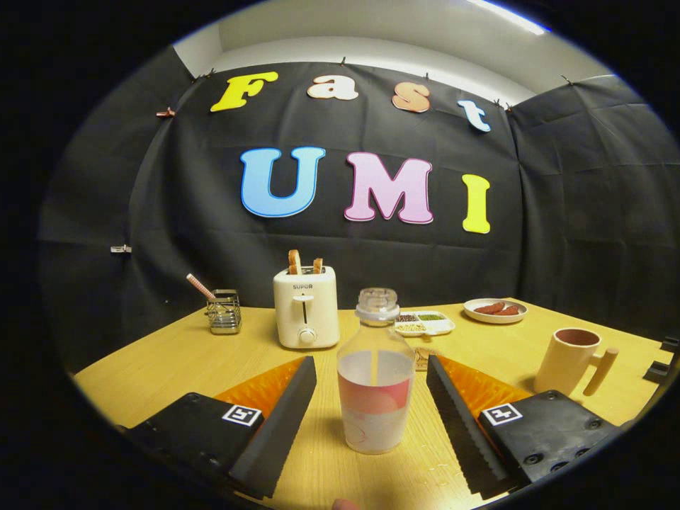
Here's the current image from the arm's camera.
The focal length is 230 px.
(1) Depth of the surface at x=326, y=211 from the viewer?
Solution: approximately 0.790 m
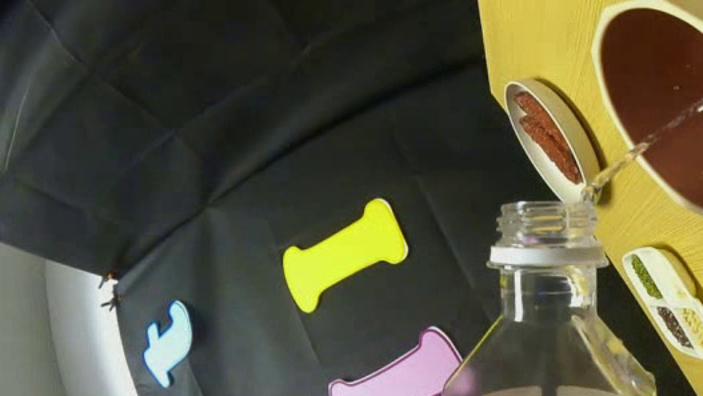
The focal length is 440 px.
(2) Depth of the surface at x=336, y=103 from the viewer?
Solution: approximately 1.120 m
